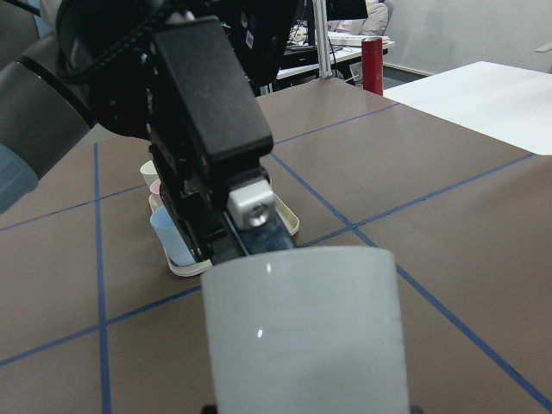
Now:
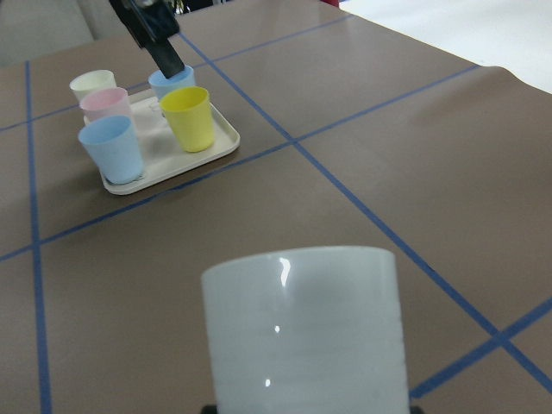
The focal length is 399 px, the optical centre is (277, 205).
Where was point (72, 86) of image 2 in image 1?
[141, 170]
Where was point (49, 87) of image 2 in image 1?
[116, 168]
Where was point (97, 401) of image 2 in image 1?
out of view
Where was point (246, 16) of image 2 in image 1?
[296, 104]
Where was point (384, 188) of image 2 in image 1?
[452, 279]
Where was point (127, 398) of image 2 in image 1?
out of view
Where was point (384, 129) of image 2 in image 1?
[444, 217]
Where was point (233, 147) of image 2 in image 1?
[293, 231]
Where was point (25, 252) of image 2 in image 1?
[92, 332]
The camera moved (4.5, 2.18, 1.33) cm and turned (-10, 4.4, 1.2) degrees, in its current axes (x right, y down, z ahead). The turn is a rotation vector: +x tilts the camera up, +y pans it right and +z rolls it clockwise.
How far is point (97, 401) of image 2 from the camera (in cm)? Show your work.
In image 1: out of view, so can't triangulate
Depth by eye ≈ 37.1 cm
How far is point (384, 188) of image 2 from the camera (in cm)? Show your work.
In image 1: (452, 279)
Lens distortion: small
With the camera's turn undone = (452, 279) rotated by (10, -4.4, -1.2) degrees = (415, 204)
Disparity in x = 415 - 384 = 31 px
Pixels from centre = 415 - 277 = 138 px
Depth = (focal length · move right - pixels from centre · move ahead) / disparity = (399 · 4.5 - 138 · 1.33) / 31 = (1795.5 - 183.54) / 31 = 1611.96 / 31 = 52.0 cm
